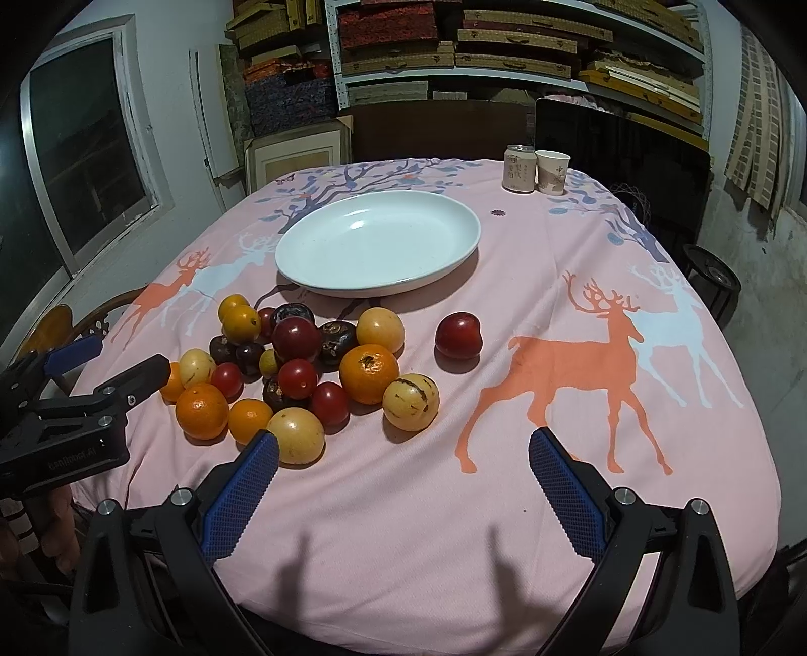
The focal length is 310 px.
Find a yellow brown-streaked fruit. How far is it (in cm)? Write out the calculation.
Position in the image: (410, 397)
Endpoints: (411, 374), (411, 431)
Apparent span = 431 − 374 = 57 px
Physical span ≈ 3.8 cm
Depth = focal length × physical span ÷ apparent span = 310 × 3.8 ÷ 57 = 20.7 cm
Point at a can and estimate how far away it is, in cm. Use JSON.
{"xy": [519, 158], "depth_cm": 47.8}
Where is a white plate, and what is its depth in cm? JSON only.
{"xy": [382, 242], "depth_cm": 39.5}
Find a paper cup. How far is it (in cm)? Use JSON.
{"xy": [553, 165], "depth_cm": 47.3}
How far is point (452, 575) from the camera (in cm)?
13.8
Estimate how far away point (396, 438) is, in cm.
21.1
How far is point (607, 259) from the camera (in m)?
0.348
